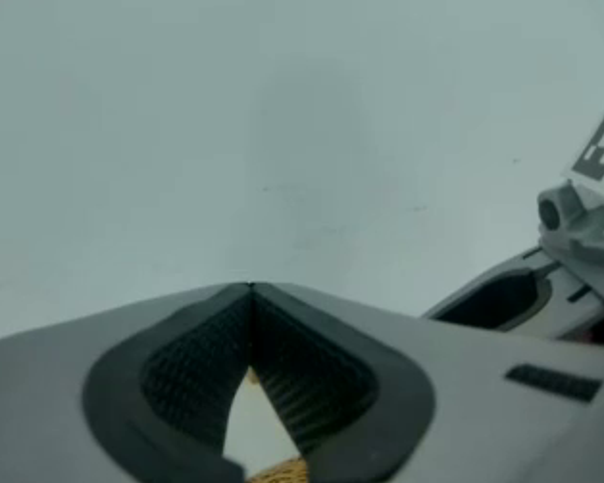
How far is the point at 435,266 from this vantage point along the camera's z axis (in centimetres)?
56.9

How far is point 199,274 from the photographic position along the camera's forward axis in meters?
0.503

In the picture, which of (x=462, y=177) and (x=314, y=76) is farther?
(x=462, y=177)

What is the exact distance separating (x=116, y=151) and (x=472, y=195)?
2.275ft

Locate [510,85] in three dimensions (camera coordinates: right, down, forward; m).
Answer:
(0.494, -0.310, 0.546)

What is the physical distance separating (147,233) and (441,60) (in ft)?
2.215

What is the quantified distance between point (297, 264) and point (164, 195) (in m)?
0.264

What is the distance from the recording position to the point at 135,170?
455 millimetres

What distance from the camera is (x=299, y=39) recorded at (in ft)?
1.504

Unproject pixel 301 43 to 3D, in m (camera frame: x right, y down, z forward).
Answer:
(0.011, -0.365, 0.460)

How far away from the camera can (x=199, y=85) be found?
0.446m

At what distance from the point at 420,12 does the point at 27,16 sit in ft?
3.006

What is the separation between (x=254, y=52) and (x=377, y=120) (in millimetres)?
265

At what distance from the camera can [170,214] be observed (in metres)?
0.479

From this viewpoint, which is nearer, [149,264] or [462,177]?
[149,264]

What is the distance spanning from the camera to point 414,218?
0.547 meters

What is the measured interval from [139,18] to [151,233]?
437mm

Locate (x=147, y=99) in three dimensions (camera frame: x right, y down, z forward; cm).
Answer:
(-28.2, -24.9, 43.4)

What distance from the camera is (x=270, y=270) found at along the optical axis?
52.1cm

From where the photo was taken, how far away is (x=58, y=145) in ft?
1.372

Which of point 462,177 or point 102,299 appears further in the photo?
point 462,177
